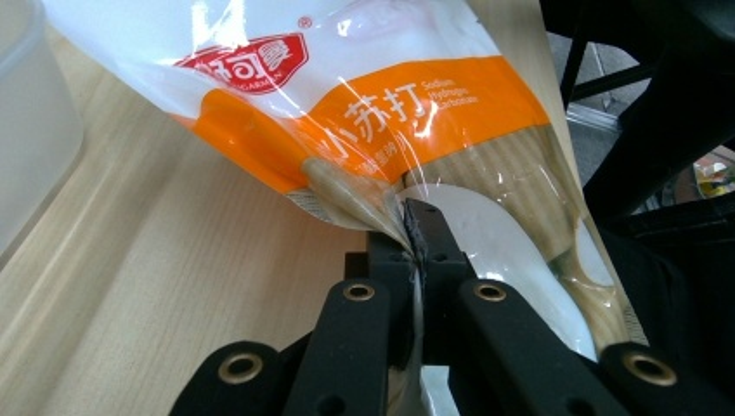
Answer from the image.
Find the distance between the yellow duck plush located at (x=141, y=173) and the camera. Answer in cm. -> I can't find the yellow duck plush in this picture.
